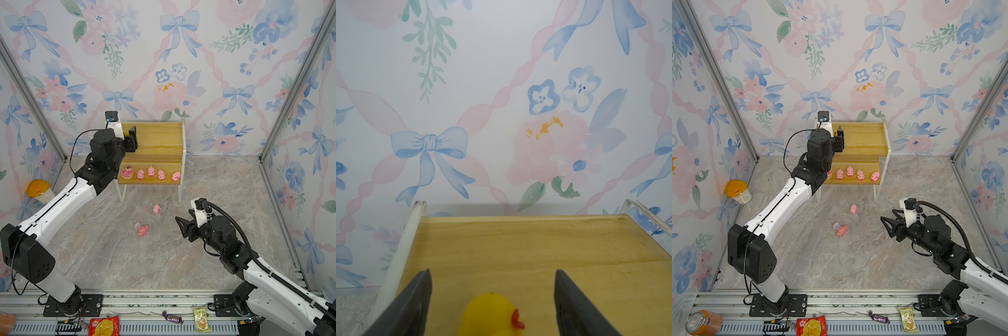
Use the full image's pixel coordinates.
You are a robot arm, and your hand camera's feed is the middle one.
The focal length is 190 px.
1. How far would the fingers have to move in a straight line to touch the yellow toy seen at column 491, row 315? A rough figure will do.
Approximately 1 in.
